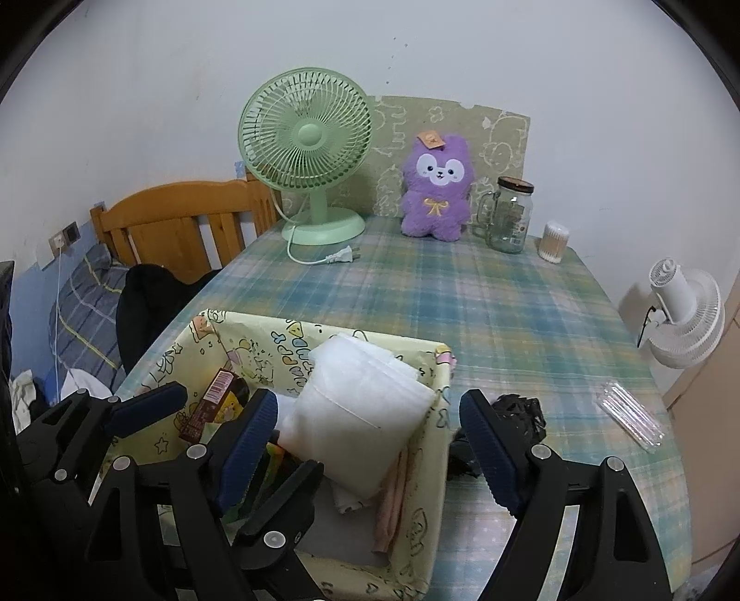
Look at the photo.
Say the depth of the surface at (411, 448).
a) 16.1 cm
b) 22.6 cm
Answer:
a) 16.1 cm
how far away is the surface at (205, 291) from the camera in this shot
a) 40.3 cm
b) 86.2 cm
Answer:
a) 40.3 cm
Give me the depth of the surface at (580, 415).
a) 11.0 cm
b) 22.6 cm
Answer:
b) 22.6 cm
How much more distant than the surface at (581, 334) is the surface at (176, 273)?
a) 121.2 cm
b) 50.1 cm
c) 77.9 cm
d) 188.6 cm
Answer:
b) 50.1 cm
